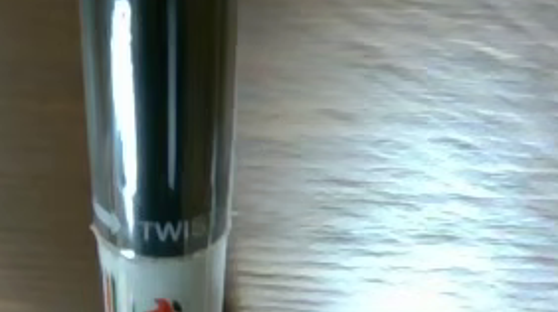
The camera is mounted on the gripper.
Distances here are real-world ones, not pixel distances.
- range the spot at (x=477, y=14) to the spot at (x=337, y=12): 0.015 meters
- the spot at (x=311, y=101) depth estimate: 0.076 meters
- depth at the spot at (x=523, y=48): 0.074 meters
